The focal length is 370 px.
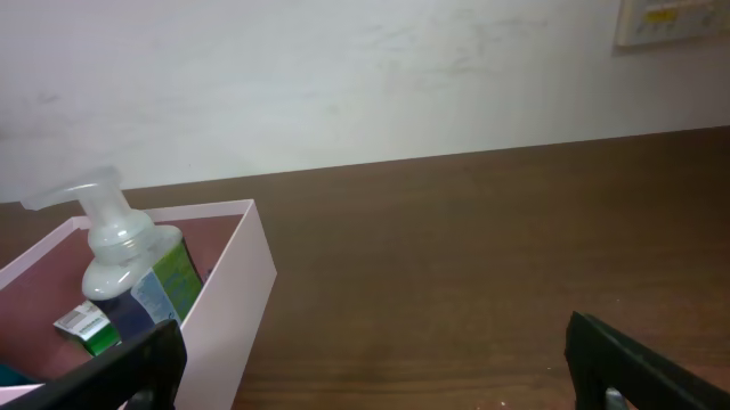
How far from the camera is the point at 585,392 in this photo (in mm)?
81

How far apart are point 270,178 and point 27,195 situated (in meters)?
0.481

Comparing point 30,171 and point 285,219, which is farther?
point 30,171

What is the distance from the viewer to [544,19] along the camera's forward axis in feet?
1.679

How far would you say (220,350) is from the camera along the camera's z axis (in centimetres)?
25.7

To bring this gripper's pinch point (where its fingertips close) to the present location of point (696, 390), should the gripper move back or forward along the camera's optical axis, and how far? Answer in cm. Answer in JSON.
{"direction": "back", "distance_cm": 3.5}

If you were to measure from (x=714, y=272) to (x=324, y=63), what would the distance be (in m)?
0.511

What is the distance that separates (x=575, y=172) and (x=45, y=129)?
84.6cm

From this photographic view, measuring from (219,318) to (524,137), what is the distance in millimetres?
532

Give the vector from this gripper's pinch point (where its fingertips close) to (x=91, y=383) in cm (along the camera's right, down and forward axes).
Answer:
(-4.6, -0.4, -3.2)

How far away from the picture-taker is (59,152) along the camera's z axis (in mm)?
644

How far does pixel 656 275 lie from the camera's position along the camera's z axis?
327 millimetres

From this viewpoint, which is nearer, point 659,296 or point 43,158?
point 659,296

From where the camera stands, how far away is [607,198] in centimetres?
44.3

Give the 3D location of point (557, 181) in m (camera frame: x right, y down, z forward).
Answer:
(0.262, -0.030, 0.494)

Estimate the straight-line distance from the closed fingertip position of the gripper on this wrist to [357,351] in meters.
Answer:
0.219

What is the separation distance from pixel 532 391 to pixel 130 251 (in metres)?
0.292

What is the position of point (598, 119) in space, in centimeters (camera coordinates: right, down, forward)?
(37.3, -13.4, 57.9)

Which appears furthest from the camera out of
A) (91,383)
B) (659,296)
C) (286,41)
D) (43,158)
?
(43,158)

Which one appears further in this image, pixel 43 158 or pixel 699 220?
pixel 43 158

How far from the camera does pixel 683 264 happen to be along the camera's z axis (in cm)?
33.5

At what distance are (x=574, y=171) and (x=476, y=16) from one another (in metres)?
0.256

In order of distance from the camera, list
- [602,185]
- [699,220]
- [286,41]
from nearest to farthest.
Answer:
[699,220], [602,185], [286,41]

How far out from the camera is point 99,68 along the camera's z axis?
56.9cm

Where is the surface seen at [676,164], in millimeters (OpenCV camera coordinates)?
(427, -53, 496)

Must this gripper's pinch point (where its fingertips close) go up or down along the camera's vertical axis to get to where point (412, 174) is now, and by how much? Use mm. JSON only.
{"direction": "up", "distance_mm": 79}

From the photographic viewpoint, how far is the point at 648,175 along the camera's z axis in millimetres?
479
